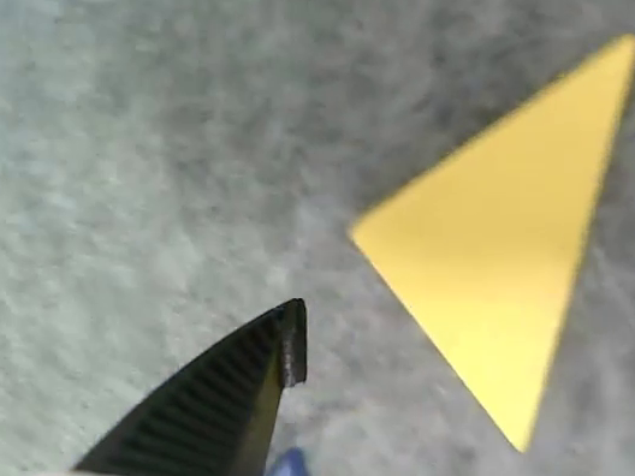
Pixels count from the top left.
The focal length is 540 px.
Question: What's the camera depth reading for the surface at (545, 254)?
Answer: 0.13 m

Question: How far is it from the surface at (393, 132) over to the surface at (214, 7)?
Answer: 0.05 m

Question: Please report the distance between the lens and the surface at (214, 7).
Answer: 0.14 m

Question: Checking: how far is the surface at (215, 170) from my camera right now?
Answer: 0.15 m

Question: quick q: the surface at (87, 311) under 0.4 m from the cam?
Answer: yes

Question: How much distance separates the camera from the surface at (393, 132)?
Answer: 0.13 m

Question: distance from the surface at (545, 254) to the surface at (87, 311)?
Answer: 0.15 m

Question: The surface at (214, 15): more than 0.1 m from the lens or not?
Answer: yes

